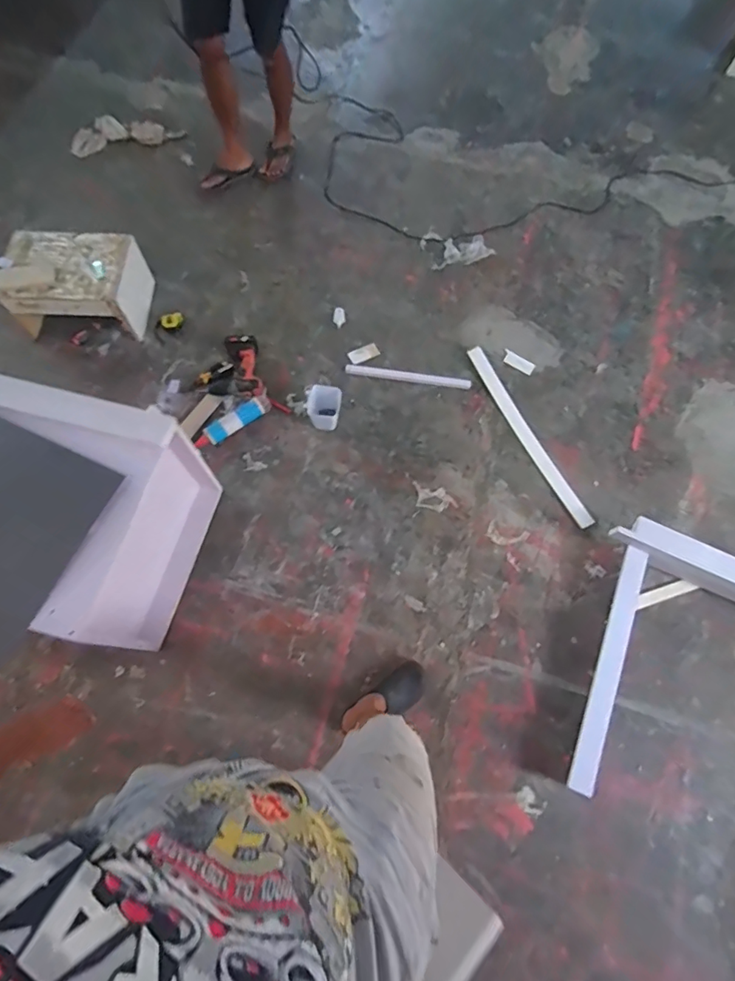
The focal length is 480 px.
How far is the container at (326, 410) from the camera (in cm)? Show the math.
Opposite edges: (323, 385), (323, 431)
Real size ≈ 16.7 cm
Apparent size = 431 - 385 = 46 px
Distance = focal length · real size / apparent size = 480 · 16.7 / 46 = 174.3 cm
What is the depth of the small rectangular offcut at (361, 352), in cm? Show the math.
Opposite edges: (349, 360), (378, 348)
Real size ≈ 12.6 cm
Apparent size = √((378 - 349)² + (360 - 348)²) = 31 px
Distance = focal length · real size / apparent size = 480 · 12.6 / 31 = 195.1 cm
